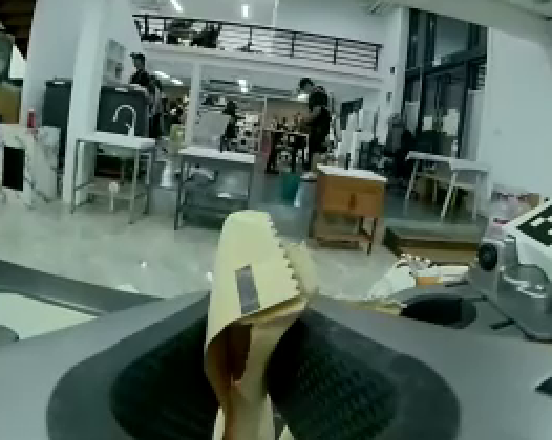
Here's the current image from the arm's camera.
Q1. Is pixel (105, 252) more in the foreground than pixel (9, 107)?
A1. yes

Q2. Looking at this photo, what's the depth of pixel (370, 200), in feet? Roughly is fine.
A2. 11 feet

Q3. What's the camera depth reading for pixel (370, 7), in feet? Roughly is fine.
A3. 16 feet

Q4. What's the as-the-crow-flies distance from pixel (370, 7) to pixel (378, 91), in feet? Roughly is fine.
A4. 5 feet

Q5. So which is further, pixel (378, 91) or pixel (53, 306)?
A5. pixel (378, 91)

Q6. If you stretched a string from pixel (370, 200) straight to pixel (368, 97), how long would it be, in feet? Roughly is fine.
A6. 11 feet

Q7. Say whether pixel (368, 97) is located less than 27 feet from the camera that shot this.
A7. yes

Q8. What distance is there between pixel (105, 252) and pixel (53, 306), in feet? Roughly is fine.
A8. 7 feet

